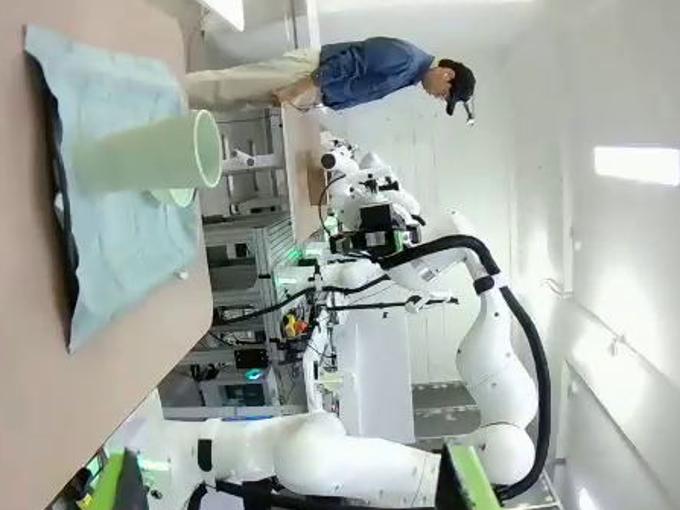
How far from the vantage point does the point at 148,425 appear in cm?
94.2

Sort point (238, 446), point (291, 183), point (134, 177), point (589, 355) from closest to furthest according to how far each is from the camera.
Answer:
point (134, 177) → point (238, 446) → point (291, 183) → point (589, 355)

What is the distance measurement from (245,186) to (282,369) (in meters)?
2.044

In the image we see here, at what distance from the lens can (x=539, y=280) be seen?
16.204 ft

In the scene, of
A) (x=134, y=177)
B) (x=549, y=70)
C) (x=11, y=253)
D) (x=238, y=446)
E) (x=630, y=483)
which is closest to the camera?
(x=11, y=253)

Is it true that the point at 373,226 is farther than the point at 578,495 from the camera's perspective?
No

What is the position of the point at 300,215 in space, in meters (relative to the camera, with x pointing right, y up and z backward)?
(-0.169, 0.171, -2.357)

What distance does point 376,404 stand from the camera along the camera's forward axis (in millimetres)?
2563

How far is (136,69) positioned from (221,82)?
1927 millimetres

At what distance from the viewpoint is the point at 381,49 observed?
2.410 meters

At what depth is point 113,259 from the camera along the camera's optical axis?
25.91 inches

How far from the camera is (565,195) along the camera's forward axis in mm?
4107

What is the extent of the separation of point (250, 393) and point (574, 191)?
2.793m

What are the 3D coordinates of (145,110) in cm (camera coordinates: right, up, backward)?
(-29.3, 22.3, -78.5)

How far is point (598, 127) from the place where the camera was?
3.437 meters

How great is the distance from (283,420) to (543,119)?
421.0cm

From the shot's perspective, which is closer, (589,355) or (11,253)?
(11,253)

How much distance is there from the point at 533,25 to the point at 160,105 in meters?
4.246

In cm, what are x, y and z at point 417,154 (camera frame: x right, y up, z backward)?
(72.5, 94.6, -509.0)

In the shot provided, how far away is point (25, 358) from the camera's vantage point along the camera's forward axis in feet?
1.572

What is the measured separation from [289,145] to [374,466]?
170.1cm

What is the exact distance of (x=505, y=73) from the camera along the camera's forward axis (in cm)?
476.9
